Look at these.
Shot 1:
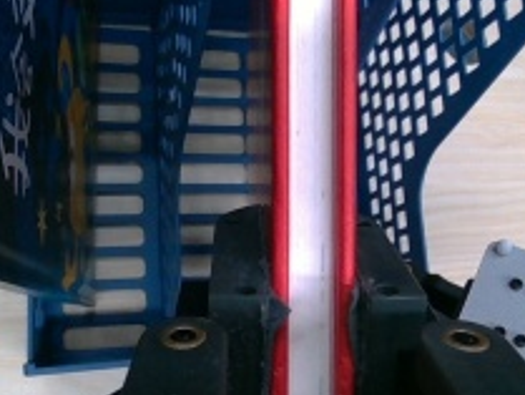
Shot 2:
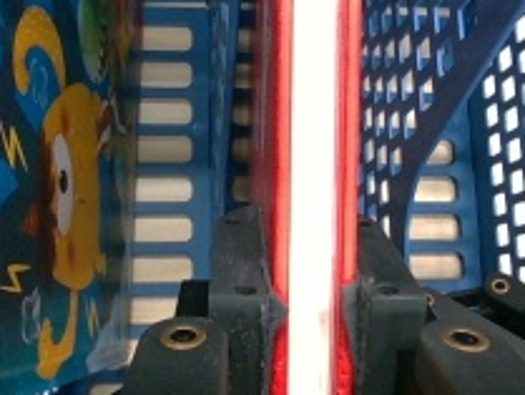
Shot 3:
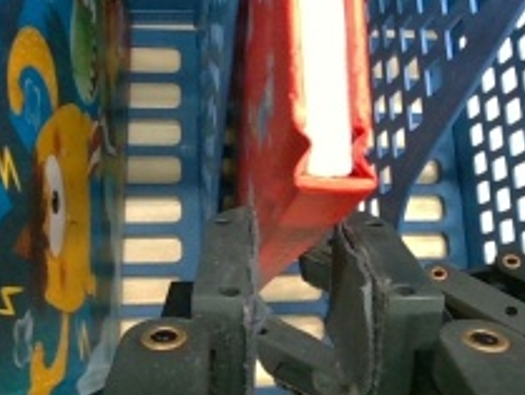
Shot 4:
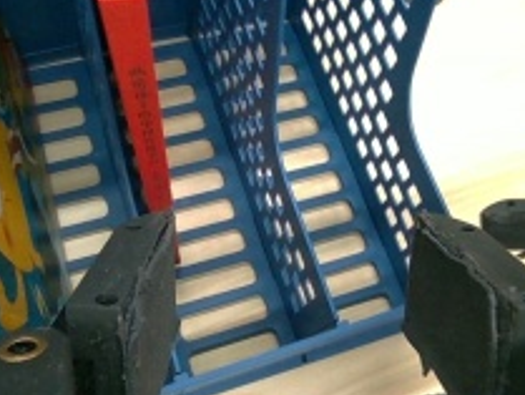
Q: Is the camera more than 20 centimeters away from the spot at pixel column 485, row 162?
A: Yes.
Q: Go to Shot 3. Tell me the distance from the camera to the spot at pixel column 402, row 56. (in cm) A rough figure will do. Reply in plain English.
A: The picture puts the spot at pixel column 402, row 56 at a depth of 24 centimeters.
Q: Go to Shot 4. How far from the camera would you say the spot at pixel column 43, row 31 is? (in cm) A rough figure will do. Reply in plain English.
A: The spot at pixel column 43, row 31 is at a depth of 37 centimeters.
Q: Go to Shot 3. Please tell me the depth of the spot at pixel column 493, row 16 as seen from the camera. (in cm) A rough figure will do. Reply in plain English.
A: The spot at pixel column 493, row 16 sits 17 centimeters from the camera.
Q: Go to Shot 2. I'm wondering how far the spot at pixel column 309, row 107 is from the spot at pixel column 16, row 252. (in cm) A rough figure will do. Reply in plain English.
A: A string stretched from the spot at pixel column 16, row 252 to the spot at pixel column 309, row 107 would measure 10 centimeters.
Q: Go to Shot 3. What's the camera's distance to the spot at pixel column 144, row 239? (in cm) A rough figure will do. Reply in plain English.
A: From where the picture was taken, the spot at pixel column 144, row 239 is about 31 centimeters away.
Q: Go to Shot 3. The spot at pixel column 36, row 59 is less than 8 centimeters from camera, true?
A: No.
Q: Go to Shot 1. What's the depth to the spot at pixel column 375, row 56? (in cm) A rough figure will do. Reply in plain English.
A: The z-distance from the camera to the spot at pixel column 375, row 56 is 43 centimeters.
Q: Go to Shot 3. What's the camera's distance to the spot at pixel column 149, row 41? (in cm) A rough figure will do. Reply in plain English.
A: The distance from the camera to the spot at pixel column 149, row 41 is 34 centimeters.
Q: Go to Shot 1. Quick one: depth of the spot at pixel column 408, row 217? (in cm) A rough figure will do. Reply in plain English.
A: Looking through the camera, the spot at pixel column 408, row 217 is about 38 centimeters away.
